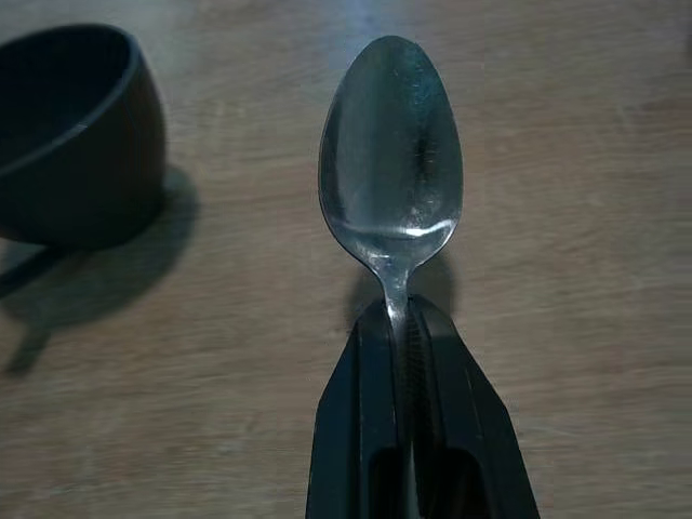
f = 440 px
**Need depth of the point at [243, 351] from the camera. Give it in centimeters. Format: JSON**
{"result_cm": 15.0}

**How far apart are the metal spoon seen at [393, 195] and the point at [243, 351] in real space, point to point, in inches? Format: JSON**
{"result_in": 3.0}

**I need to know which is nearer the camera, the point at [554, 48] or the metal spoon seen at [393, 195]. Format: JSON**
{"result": "metal spoon seen at [393, 195]"}

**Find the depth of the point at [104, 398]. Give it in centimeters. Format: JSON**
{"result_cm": 14.2}

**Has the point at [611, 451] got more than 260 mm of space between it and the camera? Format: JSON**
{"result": false}

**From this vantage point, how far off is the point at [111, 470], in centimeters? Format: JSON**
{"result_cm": 12.7}

